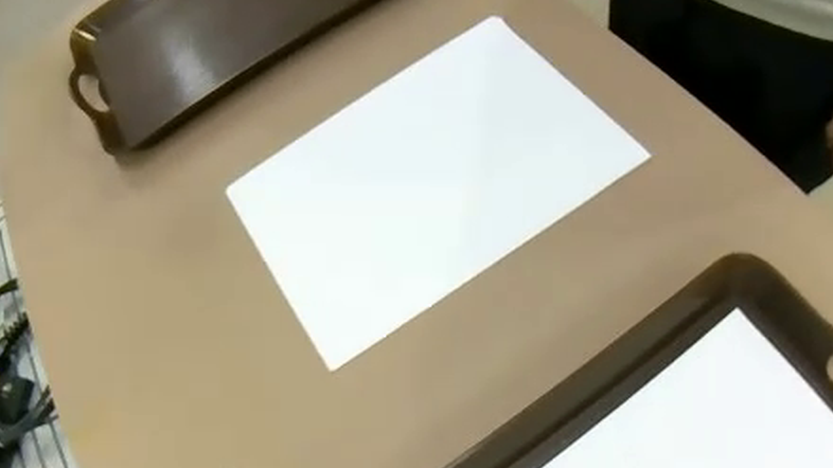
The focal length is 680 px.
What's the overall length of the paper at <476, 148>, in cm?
I'd put the paper at <476, 148> at 29.7 centimetres.
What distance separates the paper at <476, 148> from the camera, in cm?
Somewhere near 55.1 centimetres.
